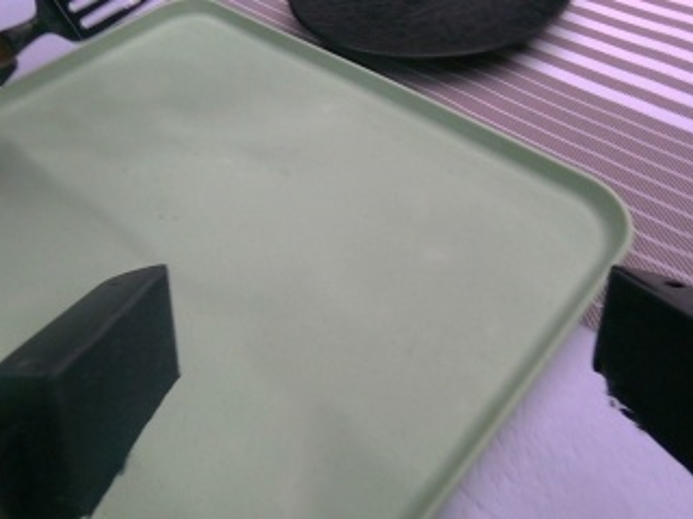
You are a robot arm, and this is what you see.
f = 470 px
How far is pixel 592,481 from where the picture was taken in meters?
about 0.170 m
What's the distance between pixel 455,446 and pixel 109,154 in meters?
about 0.258 m
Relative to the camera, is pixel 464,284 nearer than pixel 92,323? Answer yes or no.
no
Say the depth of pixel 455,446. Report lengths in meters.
about 0.178 m
